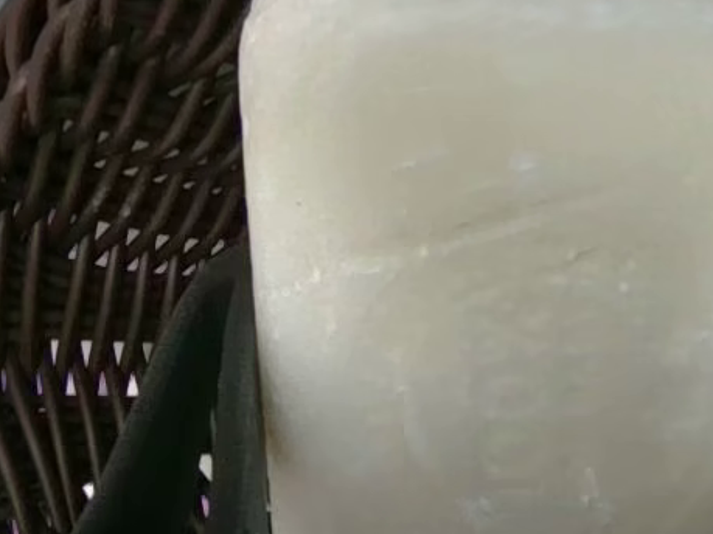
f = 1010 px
> The spot at pixel (x=283, y=120) — depth? Measure in cm. Round it.
about 10 centimetres
> Give me the depth of the spot at pixel (x=664, y=370). Measure in cm. Round it.
about 10 centimetres
> How far apart, point to point, are the spot at pixel (x=510, y=405) and the spot at pixel (x=283, y=120)? Measure in cm. Round it.
about 4 centimetres
> Tell me the distance from the viewpoint to the spot at pixel (x=702, y=196). Measure in cm. Round it.
about 10 centimetres
